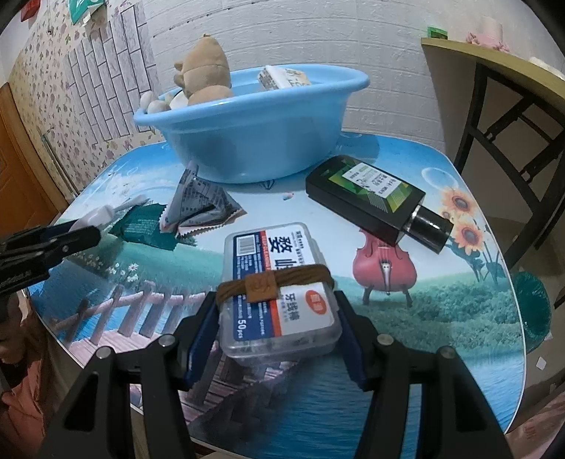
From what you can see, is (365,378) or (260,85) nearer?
(365,378)

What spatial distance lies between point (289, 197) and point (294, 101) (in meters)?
0.089

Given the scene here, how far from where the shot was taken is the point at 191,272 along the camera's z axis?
150 mm

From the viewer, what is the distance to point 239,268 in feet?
0.385

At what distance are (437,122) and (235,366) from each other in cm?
84.0

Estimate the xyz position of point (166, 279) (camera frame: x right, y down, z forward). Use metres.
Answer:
(-0.084, 0.036, 0.147)

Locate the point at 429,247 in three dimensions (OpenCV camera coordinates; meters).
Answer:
(0.112, 0.013, 0.146)

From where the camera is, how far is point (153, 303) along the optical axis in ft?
0.436

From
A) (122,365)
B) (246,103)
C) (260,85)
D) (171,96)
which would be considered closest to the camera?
(122,365)

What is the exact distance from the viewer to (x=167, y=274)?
0.150m

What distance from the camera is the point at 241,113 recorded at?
0.445 ft

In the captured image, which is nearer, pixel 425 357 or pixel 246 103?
pixel 425 357

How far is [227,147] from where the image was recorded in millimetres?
168

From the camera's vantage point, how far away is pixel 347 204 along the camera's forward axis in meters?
0.160

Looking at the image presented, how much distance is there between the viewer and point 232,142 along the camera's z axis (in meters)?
0.163

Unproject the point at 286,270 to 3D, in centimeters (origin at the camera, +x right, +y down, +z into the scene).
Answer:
(0.2, 2.0, 10.8)

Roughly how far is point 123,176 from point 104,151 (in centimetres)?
101.5

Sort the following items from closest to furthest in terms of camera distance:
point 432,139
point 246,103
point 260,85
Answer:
point 246,103 → point 260,85 → point 432,139

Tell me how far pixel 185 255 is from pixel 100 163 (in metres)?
1.352

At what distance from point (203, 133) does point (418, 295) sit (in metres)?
0.188

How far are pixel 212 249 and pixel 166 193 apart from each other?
11.6 centimetres

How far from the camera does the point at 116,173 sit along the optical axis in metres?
0.308

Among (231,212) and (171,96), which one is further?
(171,96)
